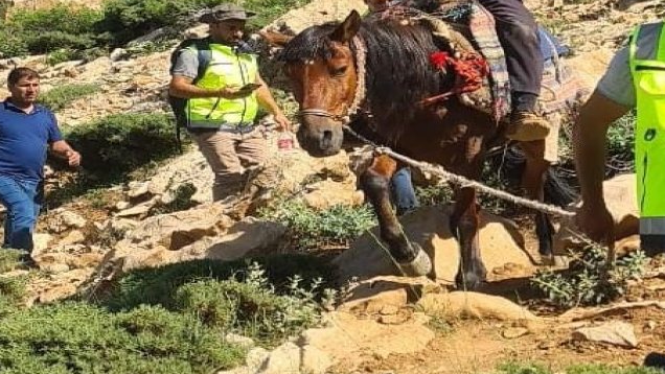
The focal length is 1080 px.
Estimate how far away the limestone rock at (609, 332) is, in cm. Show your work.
Opposite edges: (572, 331), (638, 340)
Physical size ≈ 30.1 cm
Apparent size = √((638 - 572)² + (340 - 331)²) = 67 px
Depth = focal length · physical size / apparent size = 1080 · 30.1 / 67 = 485.2 cm
